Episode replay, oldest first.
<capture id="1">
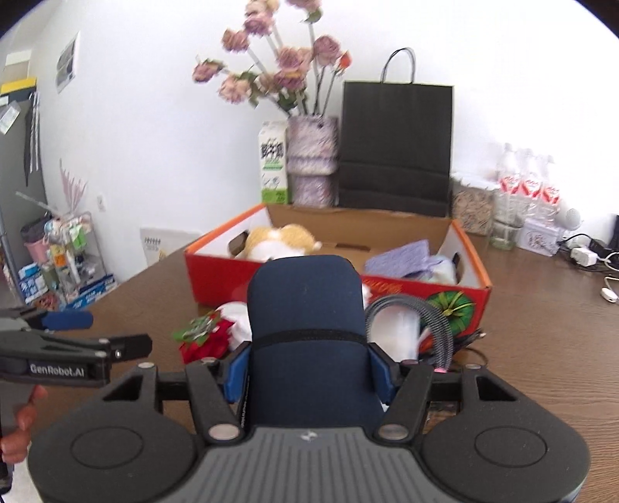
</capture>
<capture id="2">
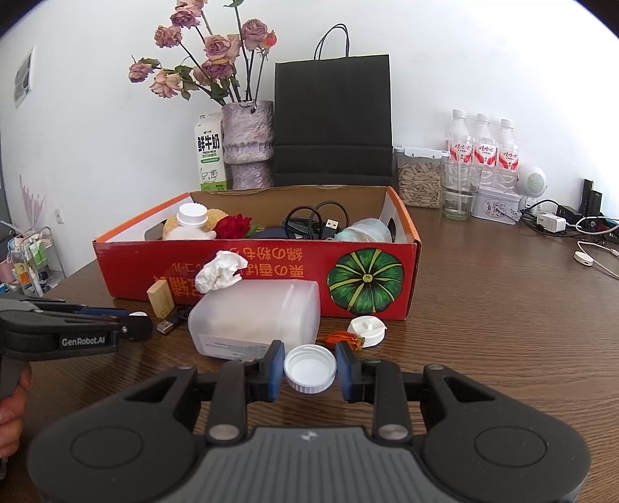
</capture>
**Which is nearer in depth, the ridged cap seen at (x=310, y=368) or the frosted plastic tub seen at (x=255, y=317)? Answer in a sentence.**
Between the ridged cap seen at (x=310, y=368) and the frosted plastic tub seen at (x=255, y=317), the one that comes first in depth is the ridged cap.

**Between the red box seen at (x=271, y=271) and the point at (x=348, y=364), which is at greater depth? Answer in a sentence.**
Between the red box seen at (x=271, y=271) and the point at (x=348, y=364), the one lying at greater depth is the red box seen at (x=271, y=271).

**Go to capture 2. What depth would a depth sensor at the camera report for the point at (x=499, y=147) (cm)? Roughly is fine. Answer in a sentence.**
The range from the camera to the point at (x=499, y=147) is 50 cm.

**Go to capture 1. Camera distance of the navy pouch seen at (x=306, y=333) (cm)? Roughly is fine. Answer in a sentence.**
The camera is separated from the navy pouch seen at (x=306, y=333) by 12 cm.

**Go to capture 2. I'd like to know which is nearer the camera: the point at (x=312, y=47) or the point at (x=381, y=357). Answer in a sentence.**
Between the point at (x=312, y=47) and the point at (x=381, y=357), the one that comes first in depth is the point at (x=381, y=357).

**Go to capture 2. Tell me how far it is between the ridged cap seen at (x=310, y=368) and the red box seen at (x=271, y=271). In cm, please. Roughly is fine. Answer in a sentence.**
In the real scene, the ridged cap seen at (x=310, y=368) and the red box seen at (x=271, y=271) are separated by 12 cm, point to point.

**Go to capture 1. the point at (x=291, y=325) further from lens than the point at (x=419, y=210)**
nope

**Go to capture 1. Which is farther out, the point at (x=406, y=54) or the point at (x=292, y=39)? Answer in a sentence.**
Of the point at (x=406, y=54) and the point at (x=292, y=39), the one with the larger depth is the point at (x=292, y=39).

